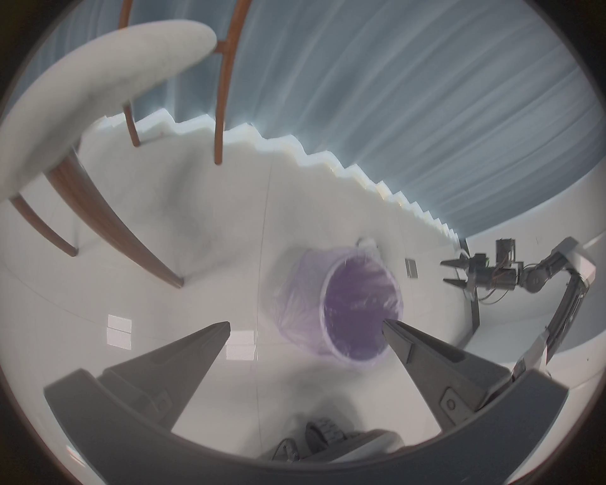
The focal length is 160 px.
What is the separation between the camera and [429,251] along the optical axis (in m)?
1.021

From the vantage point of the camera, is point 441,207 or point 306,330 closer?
point 306,330

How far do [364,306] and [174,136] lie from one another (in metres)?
0.851

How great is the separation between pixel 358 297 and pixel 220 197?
0.495 meters

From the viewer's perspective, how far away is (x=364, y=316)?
0.367 meters

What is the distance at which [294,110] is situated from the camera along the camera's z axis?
1.703 ft

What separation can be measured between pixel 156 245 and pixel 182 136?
0.440 m

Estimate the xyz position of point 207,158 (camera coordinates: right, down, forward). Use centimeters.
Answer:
(-34.0, -30.0, 49.7)

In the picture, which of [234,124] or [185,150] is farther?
[234,124]

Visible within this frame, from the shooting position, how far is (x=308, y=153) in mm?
674

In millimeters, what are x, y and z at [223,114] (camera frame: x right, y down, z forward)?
(-214, -347, 343)

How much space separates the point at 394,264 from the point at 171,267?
0.908m

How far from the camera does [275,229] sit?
0.534m

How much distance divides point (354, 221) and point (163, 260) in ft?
2.372

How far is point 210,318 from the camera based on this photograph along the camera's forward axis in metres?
0.367

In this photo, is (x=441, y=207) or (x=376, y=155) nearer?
(x=376, y=155)

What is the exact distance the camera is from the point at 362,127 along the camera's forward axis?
1.964ft

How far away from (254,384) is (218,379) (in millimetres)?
98

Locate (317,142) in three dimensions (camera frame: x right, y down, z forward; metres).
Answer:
(0.063, -0.418, 0.614)

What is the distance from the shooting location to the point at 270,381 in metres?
0.373

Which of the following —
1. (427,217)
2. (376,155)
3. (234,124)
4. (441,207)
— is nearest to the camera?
(234,124)

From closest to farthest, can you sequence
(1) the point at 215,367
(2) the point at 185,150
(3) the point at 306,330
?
(3) the point at 306,330 < (1) the point at 215,367 < (2) the point at 185,150

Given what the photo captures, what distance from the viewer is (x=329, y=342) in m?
0.242
